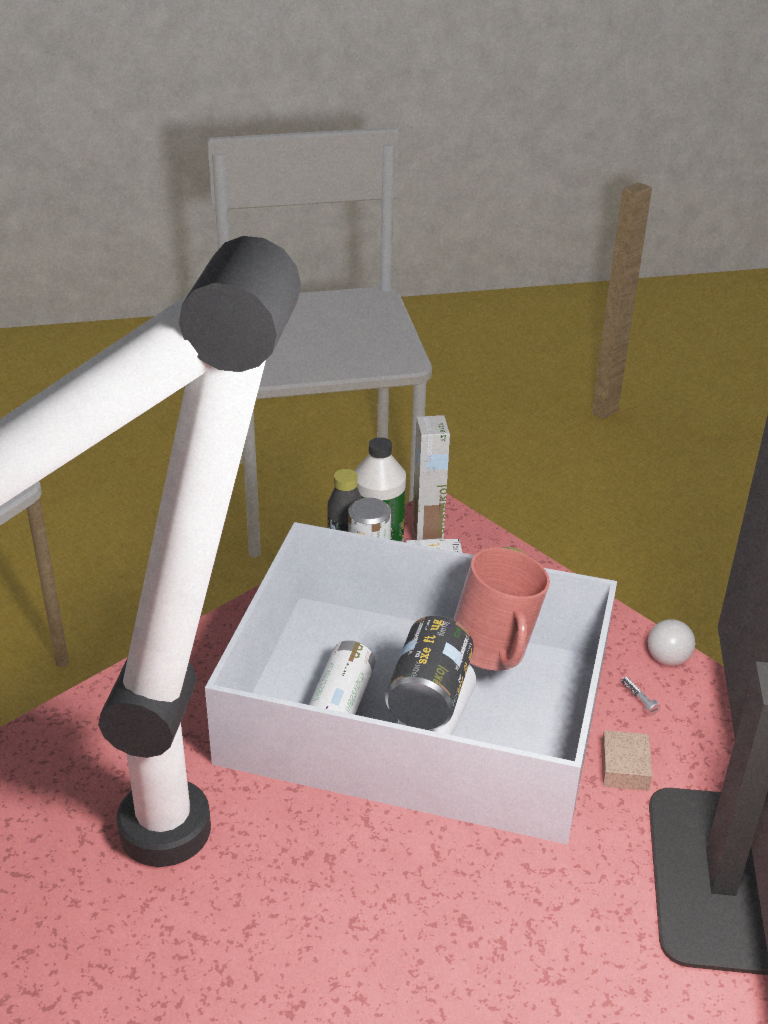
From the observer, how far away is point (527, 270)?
160.14 inches

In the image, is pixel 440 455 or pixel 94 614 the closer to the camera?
pixel 440 455

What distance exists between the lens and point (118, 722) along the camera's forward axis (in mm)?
1206

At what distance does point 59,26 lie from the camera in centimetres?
335.4

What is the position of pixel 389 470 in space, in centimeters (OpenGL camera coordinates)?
(0.7, 5.4, -166.4)

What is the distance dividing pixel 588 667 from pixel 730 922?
0.38 meters

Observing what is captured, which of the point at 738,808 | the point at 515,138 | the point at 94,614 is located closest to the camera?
the point at 738,808

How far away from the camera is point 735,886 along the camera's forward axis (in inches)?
50.64

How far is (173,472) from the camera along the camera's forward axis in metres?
1.04

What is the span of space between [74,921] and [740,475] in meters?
2.41

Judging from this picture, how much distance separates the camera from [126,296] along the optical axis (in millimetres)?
3848

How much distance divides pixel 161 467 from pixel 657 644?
1.96 m

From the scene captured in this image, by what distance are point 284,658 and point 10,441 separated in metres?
0.66

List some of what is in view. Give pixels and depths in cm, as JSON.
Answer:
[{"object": "can", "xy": [430, 672], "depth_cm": 133.6}, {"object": "bolt", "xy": [648, 703], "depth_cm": 149.8}]

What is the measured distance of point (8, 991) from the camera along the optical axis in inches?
47.50

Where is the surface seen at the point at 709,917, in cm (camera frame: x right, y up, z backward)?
(32.3, -40.2, -127.4)

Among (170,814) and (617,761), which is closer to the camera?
(170,814)

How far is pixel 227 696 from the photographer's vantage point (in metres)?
1.36
